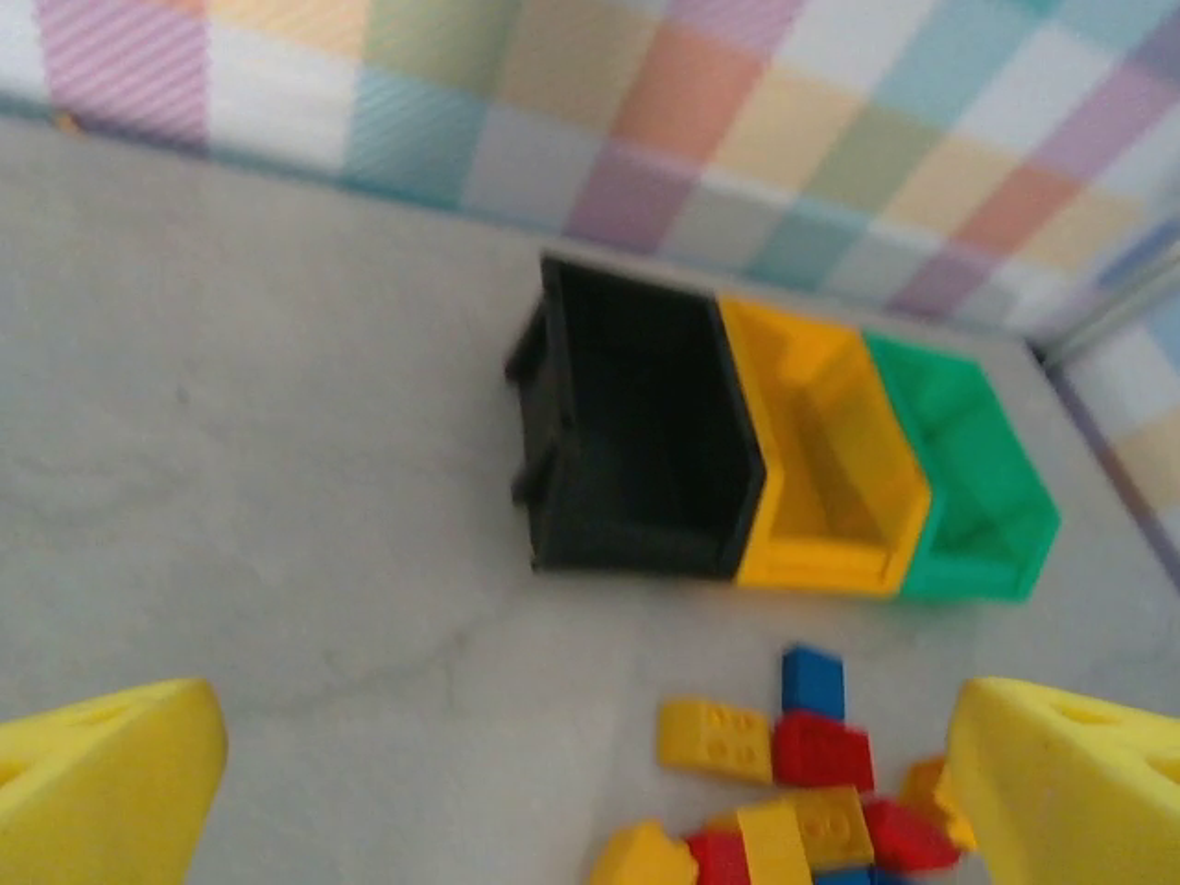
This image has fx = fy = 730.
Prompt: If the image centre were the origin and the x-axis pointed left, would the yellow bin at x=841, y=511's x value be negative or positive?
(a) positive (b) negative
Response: (b)

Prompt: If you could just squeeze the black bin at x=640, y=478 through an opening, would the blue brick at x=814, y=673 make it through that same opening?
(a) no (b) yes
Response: (b)

